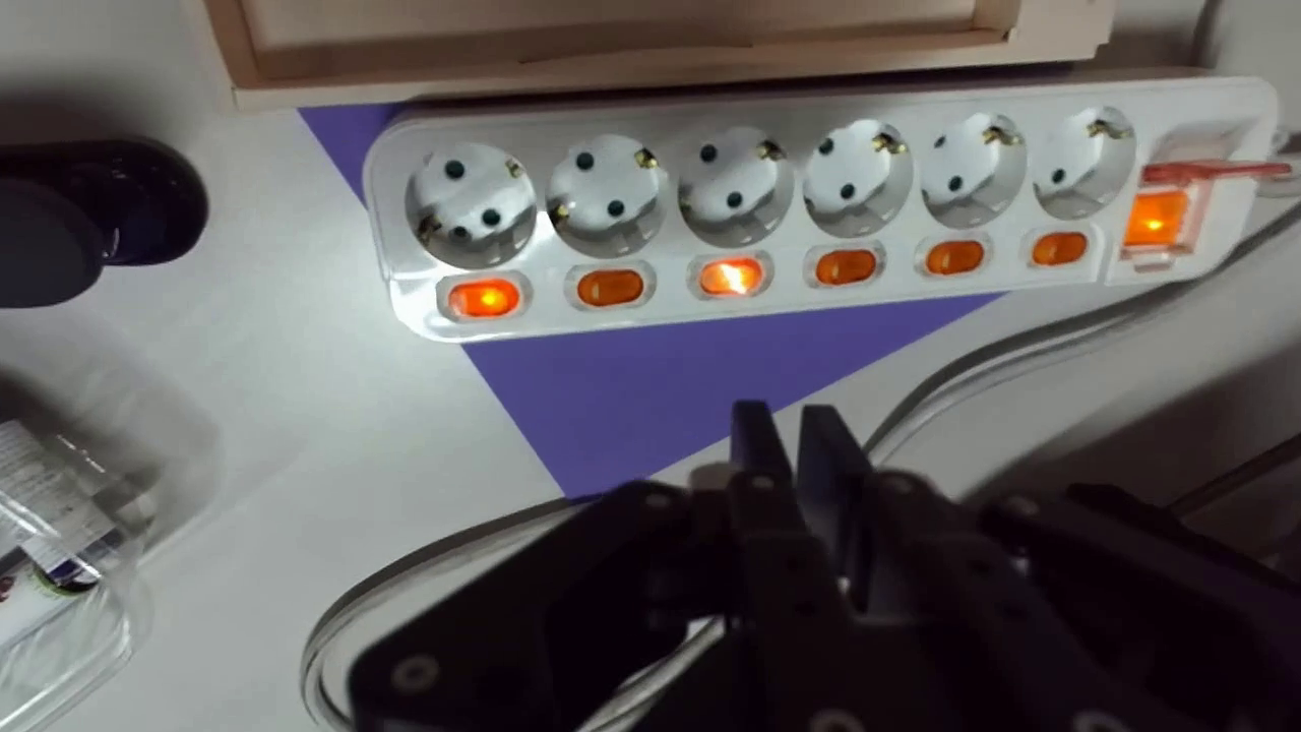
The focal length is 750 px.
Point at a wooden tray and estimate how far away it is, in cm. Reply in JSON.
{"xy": [309, 52], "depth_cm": 23.3}
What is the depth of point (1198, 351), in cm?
36.4
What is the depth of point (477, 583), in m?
0.099
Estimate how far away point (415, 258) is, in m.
0.233
